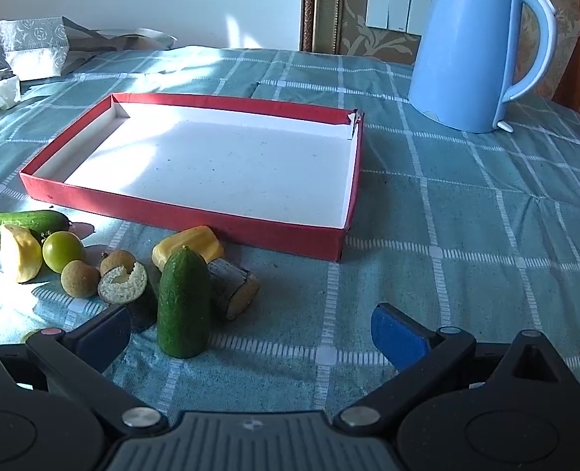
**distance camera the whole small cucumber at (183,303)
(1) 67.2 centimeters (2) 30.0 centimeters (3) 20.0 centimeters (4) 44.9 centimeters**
3

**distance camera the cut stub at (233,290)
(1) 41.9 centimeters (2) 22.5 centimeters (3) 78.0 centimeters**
2

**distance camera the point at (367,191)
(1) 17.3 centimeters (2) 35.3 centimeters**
2

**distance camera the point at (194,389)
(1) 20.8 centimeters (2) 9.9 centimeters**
1

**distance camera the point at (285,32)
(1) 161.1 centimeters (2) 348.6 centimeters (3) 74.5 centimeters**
3

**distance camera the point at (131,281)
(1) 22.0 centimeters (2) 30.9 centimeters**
1

